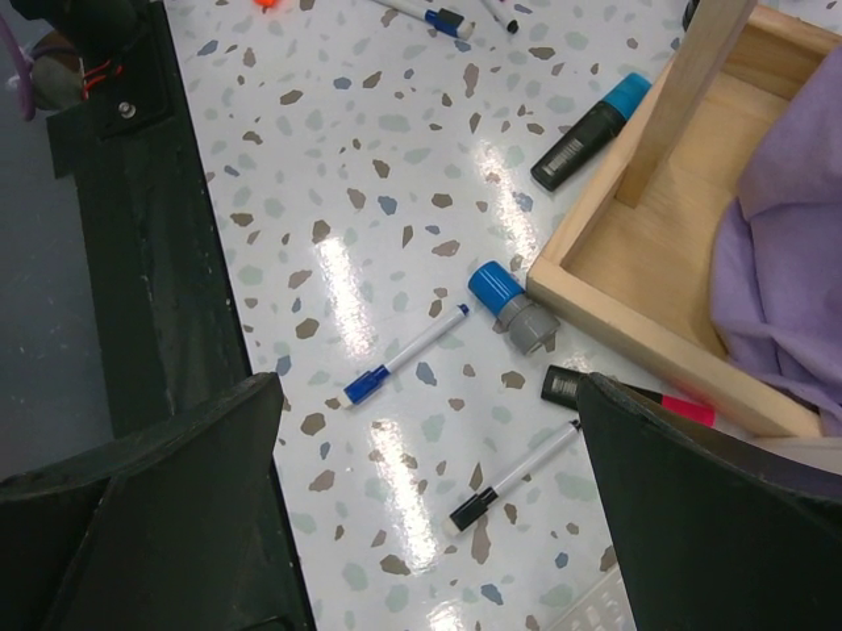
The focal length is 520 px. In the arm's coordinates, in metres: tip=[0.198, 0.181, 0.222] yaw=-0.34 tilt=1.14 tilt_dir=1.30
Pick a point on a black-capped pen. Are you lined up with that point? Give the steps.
Black-capped pen: at (516, 477)
Where the gripper would land, going straight down: (477, 428)
Gap right in the picture ≈ 0.025 m
Gap up in the picture ≈ -0.032 m
Picture right, in the arm's axes = (cos(yaw), sin(yaw)) = (cos(-0.34), sin(-0.34)) = (0.943, -0.333)
Picture up, in the arm's axes = (-sin(yaw), cos(yaw)) = (0.333, 0.943)
Move = gap right × picture right + gap up × picture up = 0.025 × (0.943, -0.333) + (-0.032) × (0.333, 0.943) = (0.013, -0.039) m
New position = tip + move = (0.198, 0.181) + (0.013, -0.039) = (0.211, 0.142) m
Distance to move = √(0.013² + (-0.039)²) = 0.041 m
Lined up (within 0.02 m)? 0.041 ≥ 0.02, so no
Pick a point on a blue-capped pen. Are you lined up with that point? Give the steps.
Blue-capped pen: at (405, 352)
Where the gripper would land, going straight down: (477, 428)
Gap right in the picture ≈ -0.048 m
Gap up in the picture ≈ 0.052 m
Picture right, in the arm's axes = (cos(yaw), sin(yaw)) = (cos(-0.34), sin(-0.34)) = (0.943, -0.333)
Picture up, in the arm's axes = (-sin(yaw), cos(yaw)) = (0.333, 0.943)
Move = gap right × picture right + gap up × picture up = -0.048 × (0.943, -0.333) + 0.052 × (0.333, 0.943) = (-0.028, 0.065) m
New position = tip + move = (0.198, 0.181) + (-0.028, 0.065) = (0.170, 0.246) m
Distance to move = √((-0.028)² + 0.065²) = 0.071 m
Lined up (within 0.02 m)? 0.071 ≥ 0.02, so no
